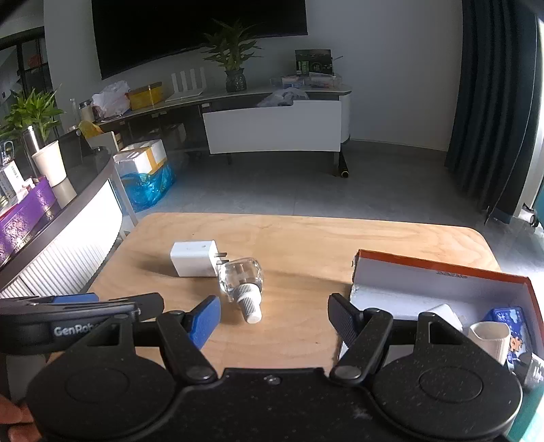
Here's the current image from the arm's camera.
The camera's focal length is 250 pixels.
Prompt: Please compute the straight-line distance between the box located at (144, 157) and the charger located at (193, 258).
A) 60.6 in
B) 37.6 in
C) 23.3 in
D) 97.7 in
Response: B)

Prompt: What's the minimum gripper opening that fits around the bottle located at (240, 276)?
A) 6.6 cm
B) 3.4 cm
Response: B)

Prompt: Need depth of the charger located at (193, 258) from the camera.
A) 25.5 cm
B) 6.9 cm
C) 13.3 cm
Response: A)

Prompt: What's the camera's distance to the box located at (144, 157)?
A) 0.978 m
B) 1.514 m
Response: A)

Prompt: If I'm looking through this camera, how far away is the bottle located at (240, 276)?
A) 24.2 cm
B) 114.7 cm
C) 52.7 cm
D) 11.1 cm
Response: A)

